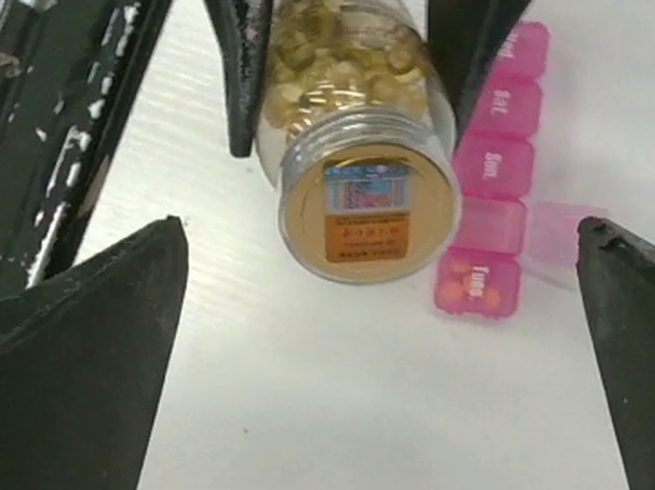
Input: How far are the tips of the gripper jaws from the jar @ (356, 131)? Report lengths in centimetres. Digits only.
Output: 2.2
